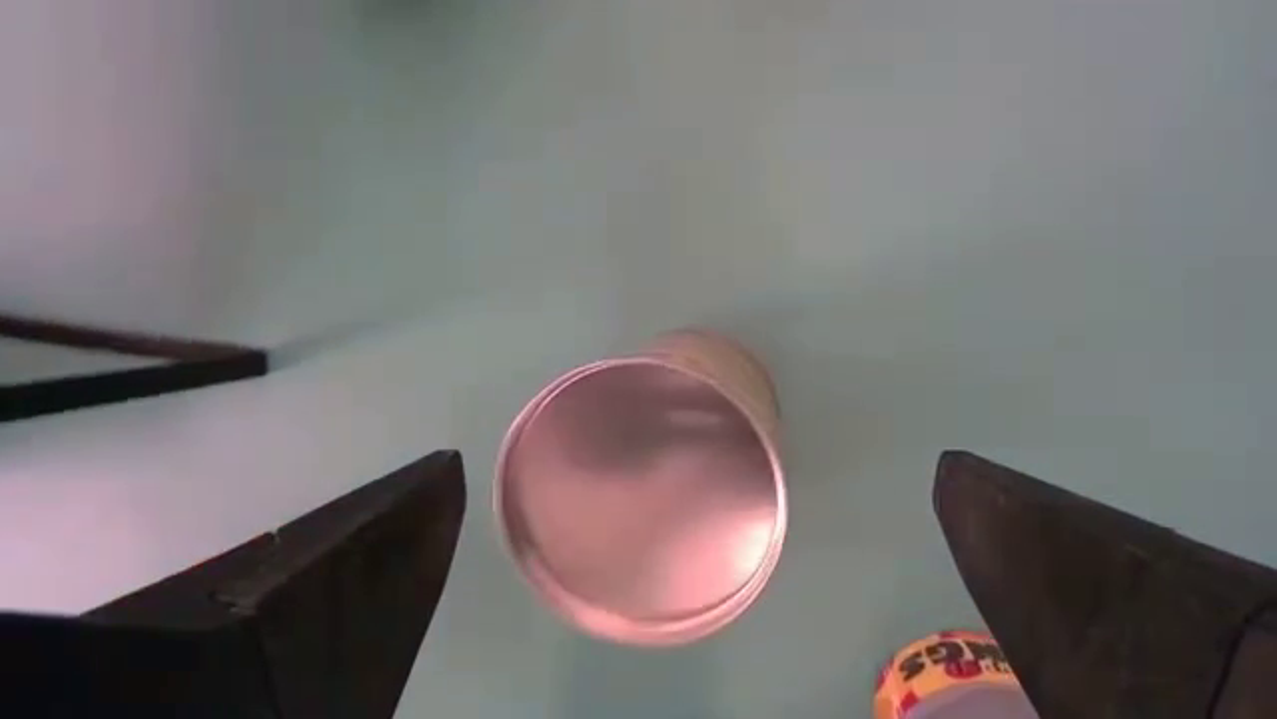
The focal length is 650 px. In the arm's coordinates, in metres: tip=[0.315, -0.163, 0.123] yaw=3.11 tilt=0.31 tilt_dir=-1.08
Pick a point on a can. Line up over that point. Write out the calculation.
Can: at (641, 508)
Spot straight below the gripper: (719, 423)
Gap right in the picture ≈ -0.019 m
Gap up in the picture ≈ -0.021 m
Picture right, in the arm's axes = (cos(yaw), sin(yaw)) = (cos(3.11), sin(3.11)) = (-1.000, 0.032)
Picture up, in the arm's axes = (-sin(yaw), cos(yaw)) = (-0.032, -1.000)
Move = gap right · picture right + gap up · picture up = -0.019 · (-1.000, 0.032) + (-0.021) · (-0.032, -1.000) = (0.020, 0.020) m
New position = tip + move = (0.315, -0.163) + (0.020, 0.020) = (0.335, -0.143) m
Length of the move = √(0.020² + 0.020²) = 0.028 m
Lined up before moving (within 0.02 m)? 0.028 ≥ 0.02, so no
